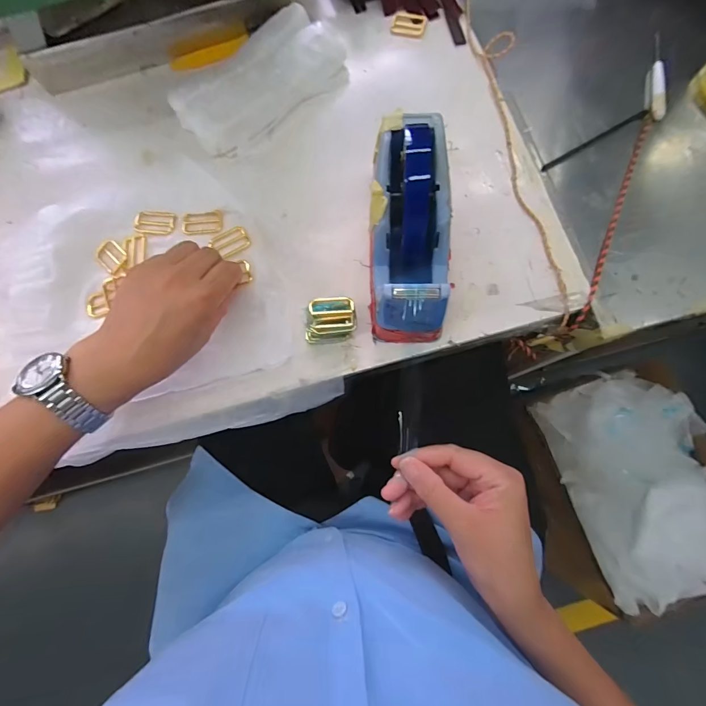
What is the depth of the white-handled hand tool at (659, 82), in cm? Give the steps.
Opposite edges: (658, 33), (658, 121)
Real size across the line of sight ≈ 10.7 cm
Apparent size = 121 − 33 = 88 px
Focal length ≈ 360 px
Depth = focal length × real size ÷ apparent size = 360 × 10.7 ÷ 88 = 43.8 cm
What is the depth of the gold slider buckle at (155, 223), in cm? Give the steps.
Opposite edges: (134, 222), (176, 224)
Real size across the line of sight ≈ 4.9 cm
Apparent size = √((176 − 134)² + (224 − 222)²) = 42 px
Depth = focal length × real size ÷ apparent size = 360 × 4.9 ÷ 42 = 42.0 cm
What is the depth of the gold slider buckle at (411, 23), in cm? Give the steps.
Opposite edges: (391, 22), (426, 28)
Real size across the line of sight ≈ 4.5 cm
Apparent size = √((426 − 391)² + (28 − 22)²) = 36 px
Depth = focal length × real size ÷ apparent size = 360 × 4.5 ÷ 36 = 45.0 cm
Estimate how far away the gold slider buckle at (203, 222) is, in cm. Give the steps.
Opposite edges: (182, 226), (223, 220)
Real size across the line of sight ≈ 4.9 cm
Apparent size = √((223 − 182)² + (226 − 220)²) = 41 px
Depth = focal length × real size ÷ apparent size = 360 × 4.9 ÷ 41 = 43.0 cm
